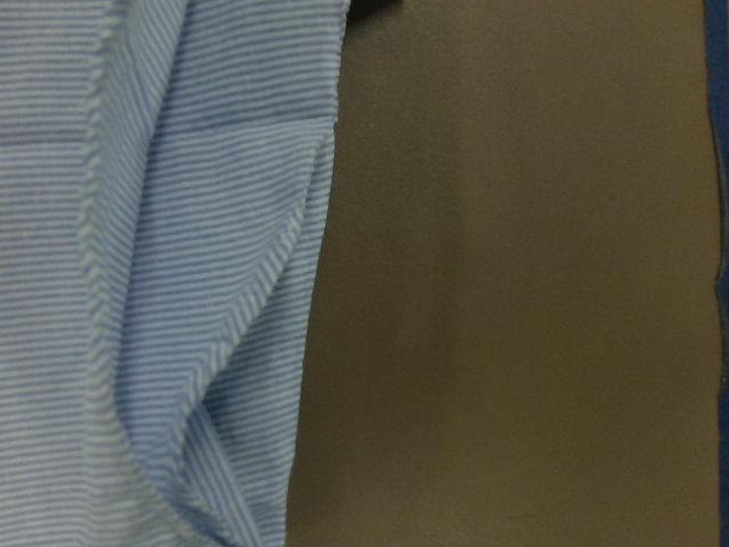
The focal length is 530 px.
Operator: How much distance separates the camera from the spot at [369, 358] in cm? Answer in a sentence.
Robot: Seen from the camera, the spot at [369, 358] lies at a depth of 17.6 centimeters.
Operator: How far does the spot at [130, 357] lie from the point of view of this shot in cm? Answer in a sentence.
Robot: The range from the camera to the spot at [130, 357] is 15.7 centimeters.
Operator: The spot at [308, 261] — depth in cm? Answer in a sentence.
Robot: Measured from the camera, the spot at [308, 261] is 16.0 centimeters away.
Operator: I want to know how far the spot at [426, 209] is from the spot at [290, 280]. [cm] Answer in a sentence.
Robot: Taking depth into account, the spot at [426, 209] and the spot at [290, 280] are 5.2 centimeters apart.
